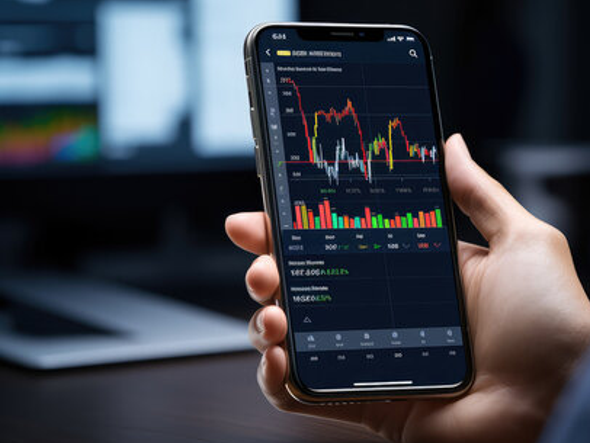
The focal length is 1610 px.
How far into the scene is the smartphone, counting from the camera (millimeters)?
604 mm
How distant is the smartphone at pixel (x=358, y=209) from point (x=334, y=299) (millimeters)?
37 mm
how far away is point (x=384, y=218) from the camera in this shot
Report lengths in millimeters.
607 mm
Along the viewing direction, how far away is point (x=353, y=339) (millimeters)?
585 mm
